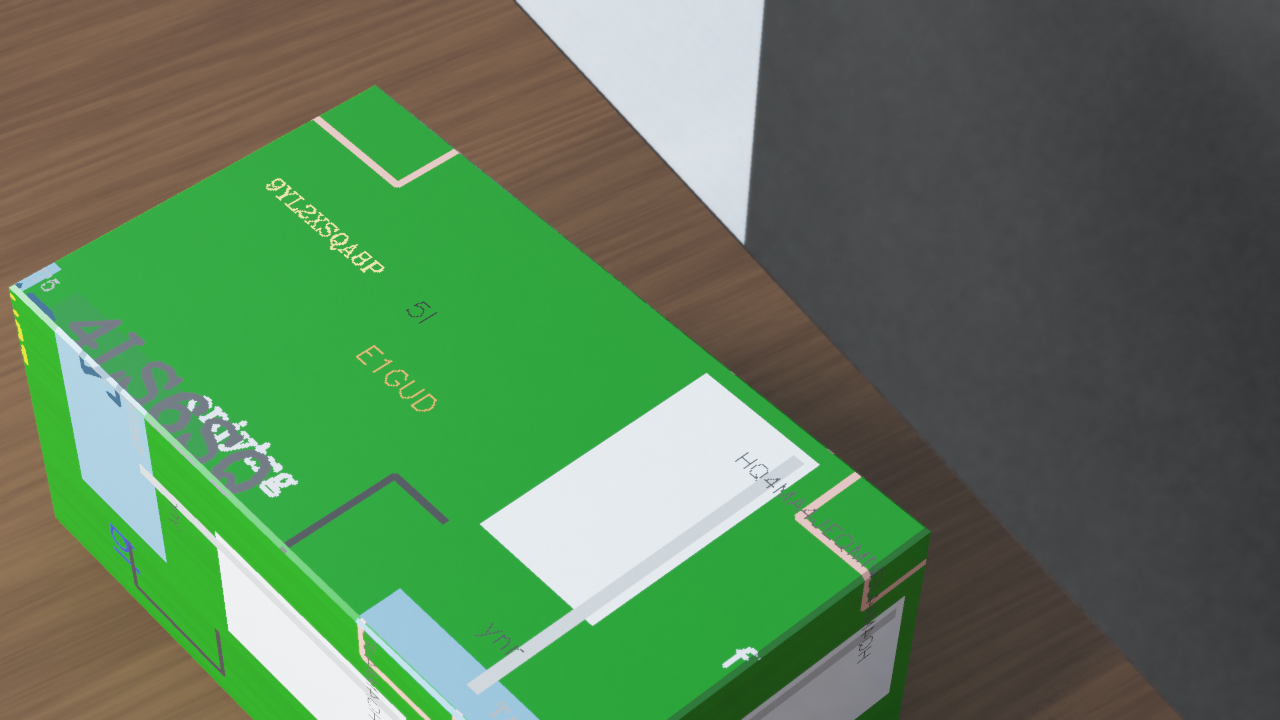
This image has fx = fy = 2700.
Which one is more distant from the lens: pixel (778, 710) or pixel (63, 44)? Answer in JSON. Answer: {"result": "pixel (63, 44)"}
How far into the scene is pixel (1234, 5), counting from the camera (inches)? No need to be exact. Answer in JSON. Answer: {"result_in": 37}
Is pixel (107, 464) nearer to the point the photo was taken from than pixel (1129, 89)? Answer in JSON. Answer: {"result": true}
Given pixel (1222, 675) and pixel (978, 612), return the one farther from the camera. Answer in JSON. Answer: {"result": "pixel (1222, 675)"}
In the actual world, pixel (1234, 5) is how far from pixel (778, 710) (inches)? No need to be exact. Answer in JSON. Answer: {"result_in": 22}
